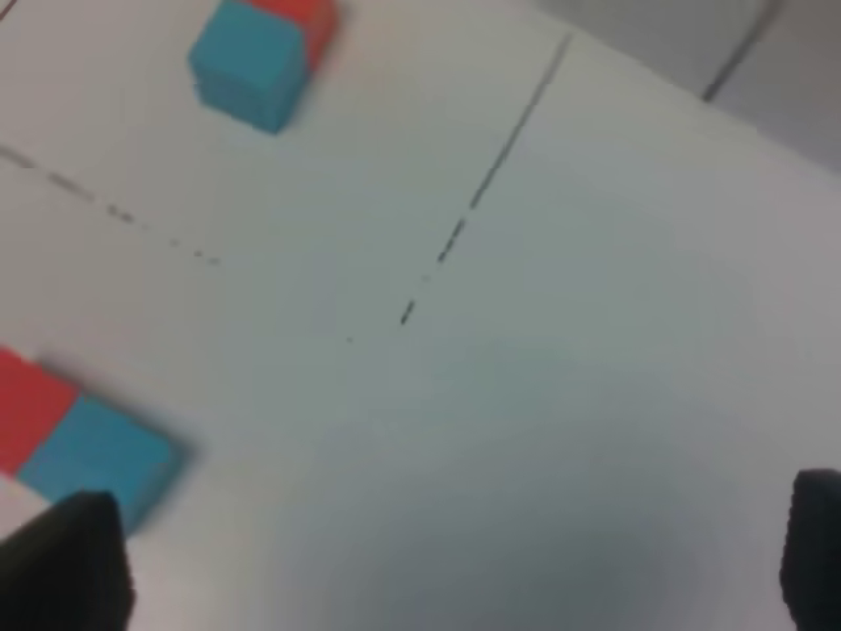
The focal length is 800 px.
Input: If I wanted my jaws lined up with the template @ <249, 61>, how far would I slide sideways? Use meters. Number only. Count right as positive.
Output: -0.075
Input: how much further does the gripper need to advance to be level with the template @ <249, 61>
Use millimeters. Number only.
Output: 299
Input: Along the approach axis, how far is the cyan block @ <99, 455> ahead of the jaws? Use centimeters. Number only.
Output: 17.1
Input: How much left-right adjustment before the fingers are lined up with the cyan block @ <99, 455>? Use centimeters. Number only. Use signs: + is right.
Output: -12.2
